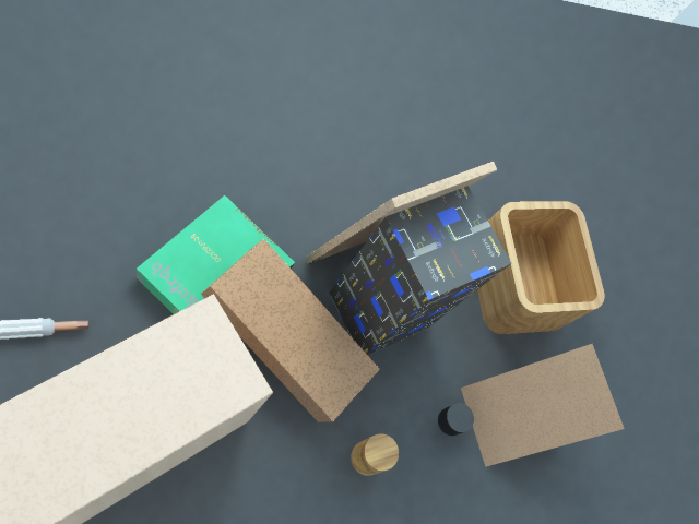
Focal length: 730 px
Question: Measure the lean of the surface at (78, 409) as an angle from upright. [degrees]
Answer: approximately 90°

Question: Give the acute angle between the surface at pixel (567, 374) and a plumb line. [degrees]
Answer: approximately 40°

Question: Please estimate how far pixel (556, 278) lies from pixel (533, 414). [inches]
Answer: approximately 7.1 inches

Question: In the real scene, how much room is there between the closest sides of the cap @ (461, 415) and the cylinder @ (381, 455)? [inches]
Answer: approximately 2.7 inches

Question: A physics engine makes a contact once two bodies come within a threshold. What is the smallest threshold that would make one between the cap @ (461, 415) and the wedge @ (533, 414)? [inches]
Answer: approximately 0.3 inches

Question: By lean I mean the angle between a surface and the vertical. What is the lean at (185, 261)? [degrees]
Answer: approximately 90°

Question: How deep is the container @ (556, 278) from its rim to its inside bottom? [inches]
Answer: approximately 2.9 inches

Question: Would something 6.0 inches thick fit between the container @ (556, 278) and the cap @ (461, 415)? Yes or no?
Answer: no

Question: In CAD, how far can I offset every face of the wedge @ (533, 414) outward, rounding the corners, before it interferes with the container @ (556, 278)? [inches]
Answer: approximately 1.7 inches

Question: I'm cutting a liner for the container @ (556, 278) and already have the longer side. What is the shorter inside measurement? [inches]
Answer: approximately 3.4 inches

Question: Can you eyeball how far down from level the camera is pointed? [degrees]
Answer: approximately 64°

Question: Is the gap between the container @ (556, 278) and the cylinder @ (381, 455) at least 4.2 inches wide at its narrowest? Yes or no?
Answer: yes

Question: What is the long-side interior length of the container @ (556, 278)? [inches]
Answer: approximately 4.2 inches

